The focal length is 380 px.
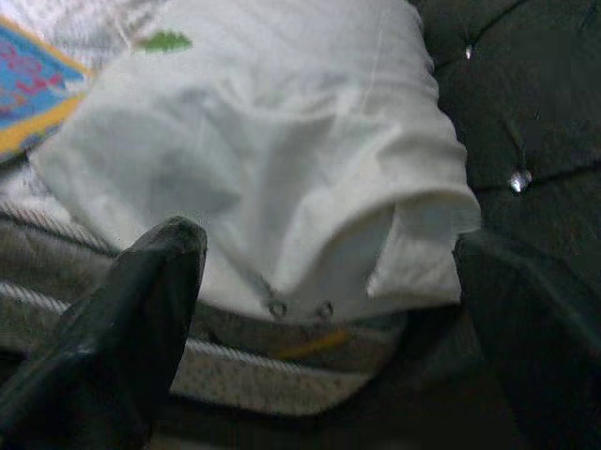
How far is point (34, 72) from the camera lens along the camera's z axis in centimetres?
37.0

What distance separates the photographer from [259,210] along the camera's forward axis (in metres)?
0.270

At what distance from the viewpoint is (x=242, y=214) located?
10.83 inches

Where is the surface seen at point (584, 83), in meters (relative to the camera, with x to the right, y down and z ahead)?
(0.225, -0.109, 0.301)

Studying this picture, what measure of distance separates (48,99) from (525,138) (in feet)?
1.437

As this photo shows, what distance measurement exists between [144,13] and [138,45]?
0.302 meters

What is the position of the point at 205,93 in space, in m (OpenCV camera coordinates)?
(-0.067, -0.090, 0.266)

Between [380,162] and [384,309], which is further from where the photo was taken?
[384,309]

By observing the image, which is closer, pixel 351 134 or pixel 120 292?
pixel 120 292

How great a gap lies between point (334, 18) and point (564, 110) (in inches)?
8.42

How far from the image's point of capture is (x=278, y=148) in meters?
0.262

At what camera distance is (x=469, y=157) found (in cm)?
39.8

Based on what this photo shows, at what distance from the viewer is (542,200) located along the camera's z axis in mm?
296

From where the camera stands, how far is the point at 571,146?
289 millimetres

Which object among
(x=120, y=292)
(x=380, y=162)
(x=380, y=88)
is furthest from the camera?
(x=380, y=88)

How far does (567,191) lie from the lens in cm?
27.8

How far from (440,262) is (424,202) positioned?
5.3 centimetres

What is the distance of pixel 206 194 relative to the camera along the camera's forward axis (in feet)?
0.910

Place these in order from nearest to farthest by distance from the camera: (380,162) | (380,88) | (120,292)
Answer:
(120,292) → (380,162) → (380,88)

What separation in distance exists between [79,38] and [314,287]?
0.409 meters

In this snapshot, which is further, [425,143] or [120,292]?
[425,143]

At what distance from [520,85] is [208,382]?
0.429 meters

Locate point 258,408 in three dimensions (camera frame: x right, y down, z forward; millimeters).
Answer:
(-50, 222, 449)
